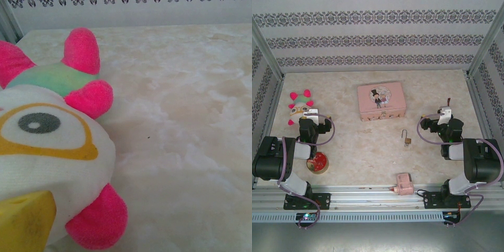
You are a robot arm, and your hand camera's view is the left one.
lateral correction for the plush toy at (43, 131): left
viewer distance to the plush toy at (43, 131): 11.8 cm
Hand cam up/down from the gripper's centerline for the plush toy at (43, 131): up
